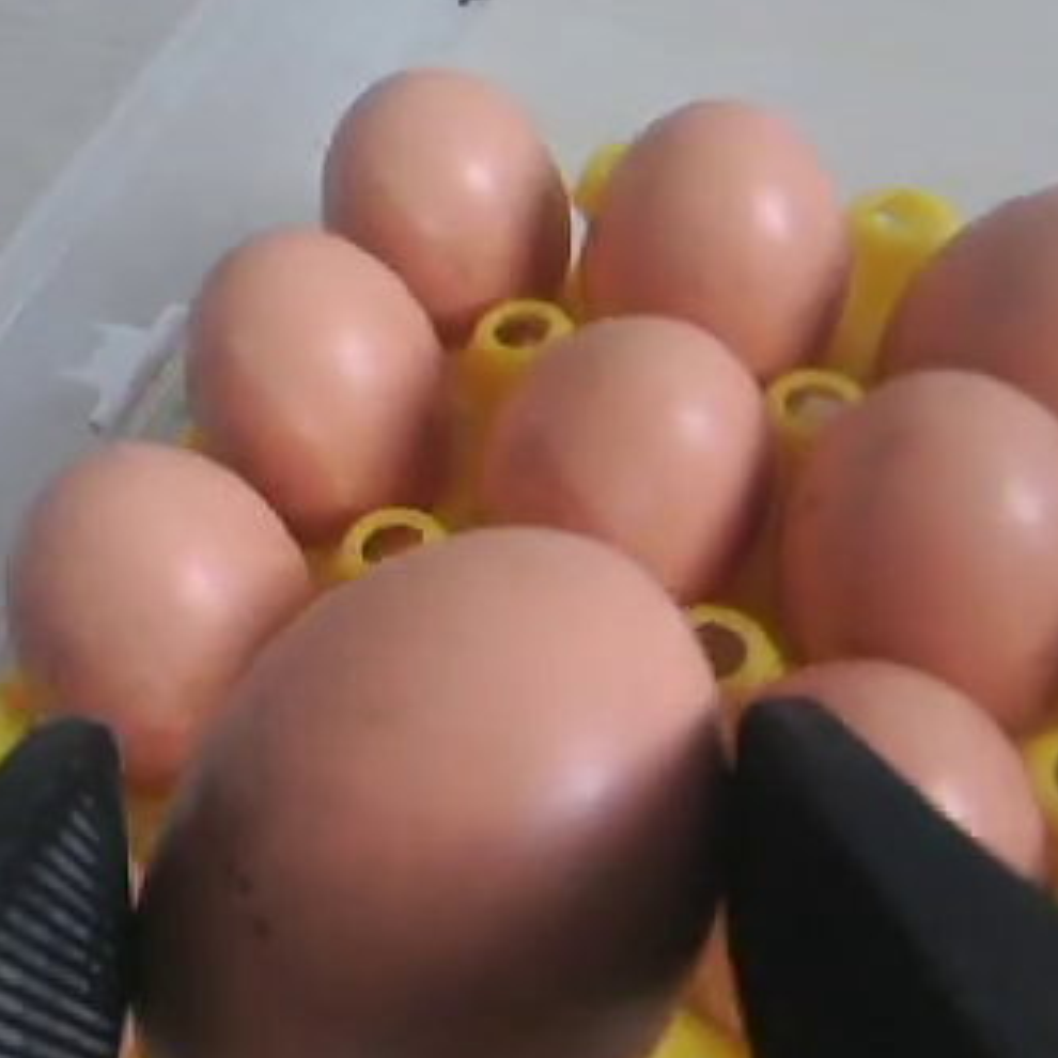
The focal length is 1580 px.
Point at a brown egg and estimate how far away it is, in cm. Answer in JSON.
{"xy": [431, 883], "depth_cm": 10.3}
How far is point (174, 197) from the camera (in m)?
0.288
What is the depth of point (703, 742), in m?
0.114
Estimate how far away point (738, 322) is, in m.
0.242
